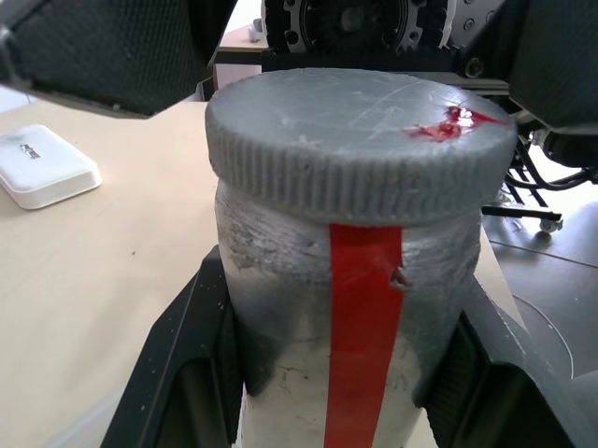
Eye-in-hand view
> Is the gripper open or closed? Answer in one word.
Open
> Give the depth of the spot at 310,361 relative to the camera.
6 cm
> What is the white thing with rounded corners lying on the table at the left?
A small white box-shaped device
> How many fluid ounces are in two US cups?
16 fluid ounces
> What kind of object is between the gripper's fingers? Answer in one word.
Jar
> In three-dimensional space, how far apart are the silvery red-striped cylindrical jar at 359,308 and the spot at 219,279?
3 cm
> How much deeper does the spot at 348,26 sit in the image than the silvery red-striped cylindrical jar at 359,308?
6 cm
